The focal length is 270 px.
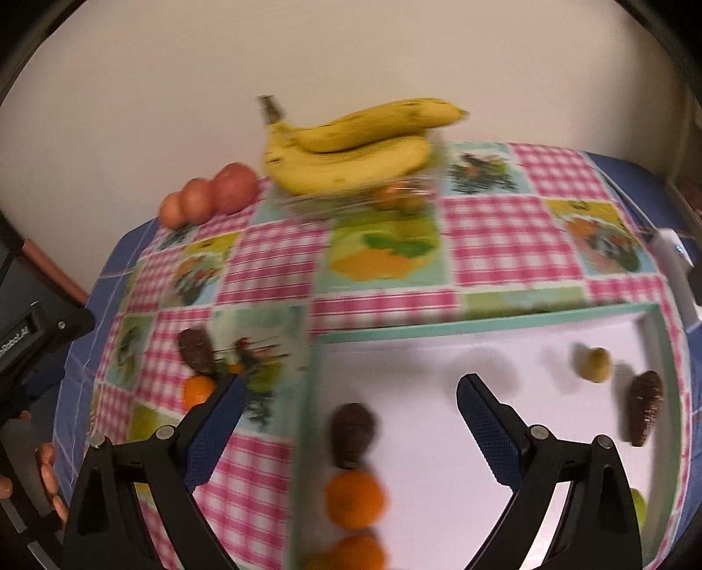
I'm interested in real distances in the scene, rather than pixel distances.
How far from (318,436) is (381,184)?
22.0 centimetres

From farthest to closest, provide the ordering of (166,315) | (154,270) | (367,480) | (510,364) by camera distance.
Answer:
(154,270) > (166,315) > (510,364) > (367,480)

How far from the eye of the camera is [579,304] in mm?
158

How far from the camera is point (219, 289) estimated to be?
284mm

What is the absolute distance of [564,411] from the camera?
0.130m

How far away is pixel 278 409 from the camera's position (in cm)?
20.0

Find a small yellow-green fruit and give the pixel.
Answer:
(594,364)

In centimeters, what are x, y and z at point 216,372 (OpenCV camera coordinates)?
(-12.8, 6.8, 23.1)

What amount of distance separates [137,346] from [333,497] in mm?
343

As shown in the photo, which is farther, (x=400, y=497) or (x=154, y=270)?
(x=154, y=270)

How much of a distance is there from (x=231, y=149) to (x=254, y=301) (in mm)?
297

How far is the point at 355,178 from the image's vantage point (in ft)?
0.743

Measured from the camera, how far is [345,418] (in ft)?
0.494

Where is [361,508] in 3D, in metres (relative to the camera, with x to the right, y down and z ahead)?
(0.007, 0.117, 0.119)

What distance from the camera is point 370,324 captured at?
0.683ft

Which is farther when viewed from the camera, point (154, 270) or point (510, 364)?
point (154, 270)

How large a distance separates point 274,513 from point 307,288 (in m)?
0.198

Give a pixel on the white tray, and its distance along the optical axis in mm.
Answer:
(504,350), 167 mm

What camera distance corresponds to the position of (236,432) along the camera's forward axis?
0.198 meters
